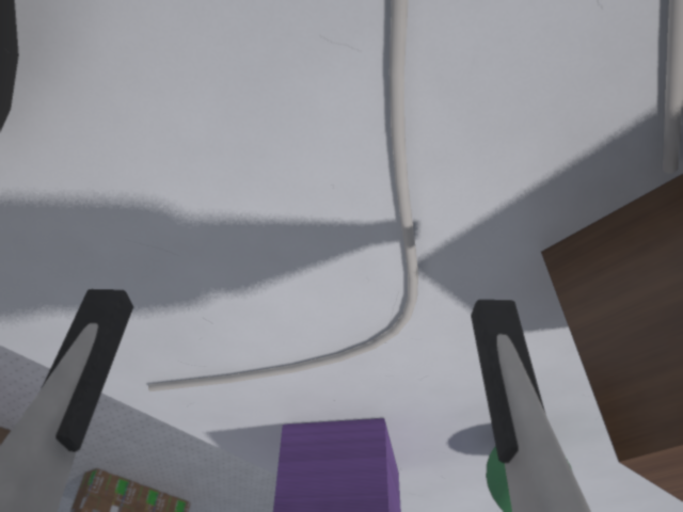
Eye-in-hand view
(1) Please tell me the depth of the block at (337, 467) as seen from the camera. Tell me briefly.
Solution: I'd say 23.6 centimetres.
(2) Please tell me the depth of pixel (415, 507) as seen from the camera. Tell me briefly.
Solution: I'd say 35.3 centimetres.
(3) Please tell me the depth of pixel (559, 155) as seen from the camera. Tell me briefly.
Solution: I'd say 13.3 centimetres.
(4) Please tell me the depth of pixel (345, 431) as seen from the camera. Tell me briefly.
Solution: I'd say 24.8 centimetres.
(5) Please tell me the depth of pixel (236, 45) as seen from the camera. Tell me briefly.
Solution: I'd say 11.3 centimetres.
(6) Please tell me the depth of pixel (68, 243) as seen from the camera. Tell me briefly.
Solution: I'd say 16.2 centimetres.
